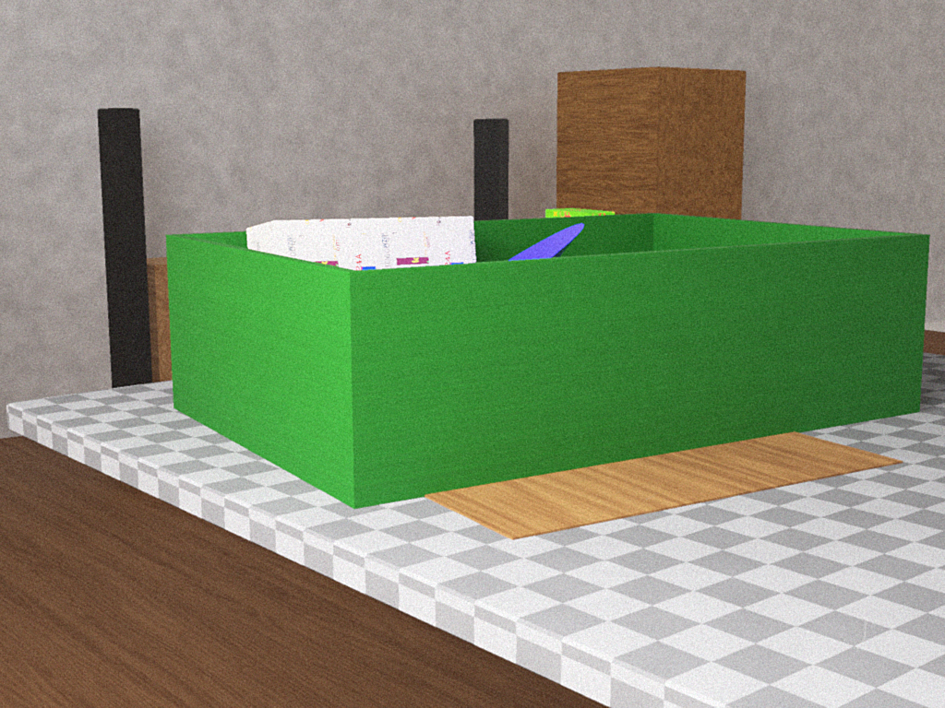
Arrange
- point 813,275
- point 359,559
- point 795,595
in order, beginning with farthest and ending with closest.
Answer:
point 813,275, point 359,559, point 795,595

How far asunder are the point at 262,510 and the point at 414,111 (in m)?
3.652

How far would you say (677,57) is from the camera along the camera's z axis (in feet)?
16.506

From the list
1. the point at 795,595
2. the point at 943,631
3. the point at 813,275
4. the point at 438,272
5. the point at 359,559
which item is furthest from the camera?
the point at 813,275

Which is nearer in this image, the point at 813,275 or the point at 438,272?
the point at 438,272

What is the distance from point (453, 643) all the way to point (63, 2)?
2.443 metres

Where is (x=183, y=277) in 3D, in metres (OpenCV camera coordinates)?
(-0.269, -0.071, 1.183)

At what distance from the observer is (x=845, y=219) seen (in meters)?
5.684

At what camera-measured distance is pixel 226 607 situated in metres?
2.458

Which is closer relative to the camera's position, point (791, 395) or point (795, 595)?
point (795, 595)

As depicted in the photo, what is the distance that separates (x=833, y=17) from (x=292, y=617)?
409.0 centimetres

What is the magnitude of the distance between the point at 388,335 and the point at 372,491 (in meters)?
0.114

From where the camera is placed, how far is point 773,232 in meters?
1.343

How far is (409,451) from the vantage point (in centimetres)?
92.5

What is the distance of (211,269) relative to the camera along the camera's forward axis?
111.5cm

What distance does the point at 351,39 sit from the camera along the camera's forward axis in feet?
13.981

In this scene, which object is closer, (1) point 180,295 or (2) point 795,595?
(2) point 795,595

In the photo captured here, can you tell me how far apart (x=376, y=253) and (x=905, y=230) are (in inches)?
203.62

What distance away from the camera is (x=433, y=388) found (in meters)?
0.928

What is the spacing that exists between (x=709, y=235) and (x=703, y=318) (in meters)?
0.396

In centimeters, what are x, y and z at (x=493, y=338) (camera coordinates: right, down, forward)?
(1.5, -1.1, 94.9)

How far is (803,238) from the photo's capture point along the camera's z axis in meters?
1.308

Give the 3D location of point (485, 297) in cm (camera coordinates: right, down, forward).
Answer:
(1.0, -4.2, 94.0)
